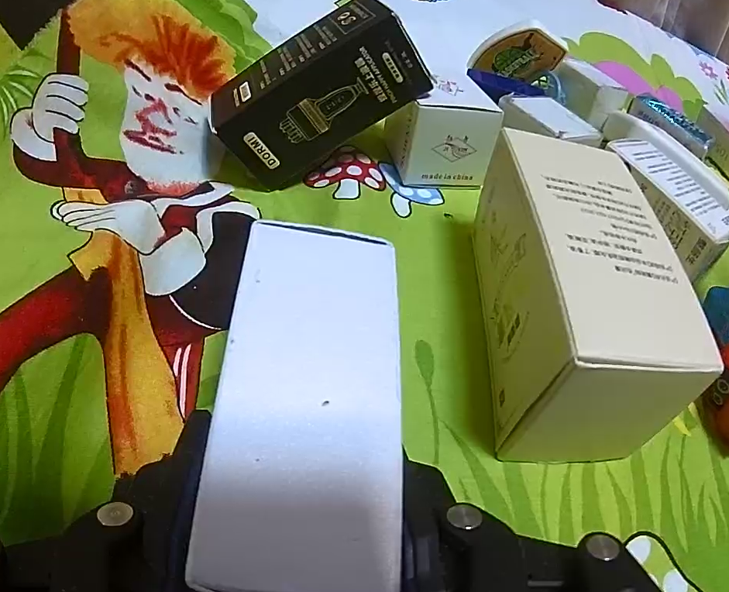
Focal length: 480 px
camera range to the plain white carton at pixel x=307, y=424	8.5 cm
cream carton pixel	x=581, y=298
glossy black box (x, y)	x=321, y=101
